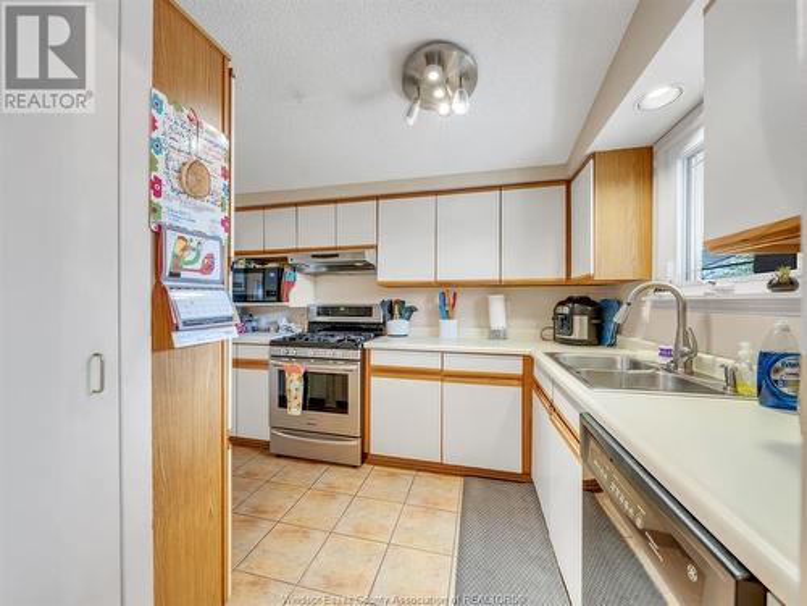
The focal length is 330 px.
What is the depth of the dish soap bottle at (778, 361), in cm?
88.6
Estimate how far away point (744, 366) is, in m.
1.072
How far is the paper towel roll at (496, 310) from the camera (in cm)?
260.2
